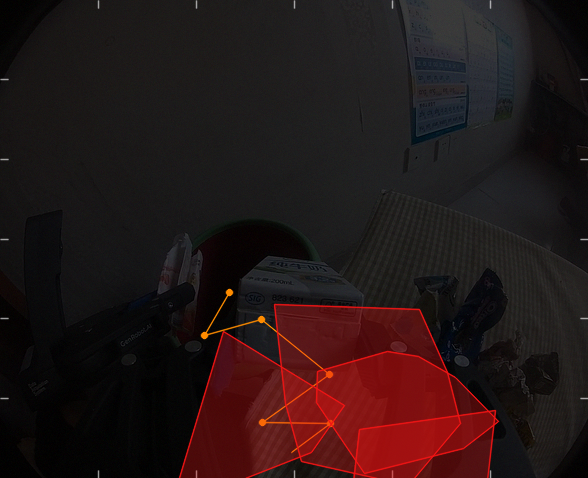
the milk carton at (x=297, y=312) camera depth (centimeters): 8.6
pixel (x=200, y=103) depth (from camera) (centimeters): 31.4
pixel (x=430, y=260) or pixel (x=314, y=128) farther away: pixel (x=314, y=128)
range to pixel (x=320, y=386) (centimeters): 20.5
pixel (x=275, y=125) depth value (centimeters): 40.3
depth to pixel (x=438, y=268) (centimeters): 25.7
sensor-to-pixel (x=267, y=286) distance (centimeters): 8.8
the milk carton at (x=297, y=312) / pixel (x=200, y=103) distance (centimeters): 39.9
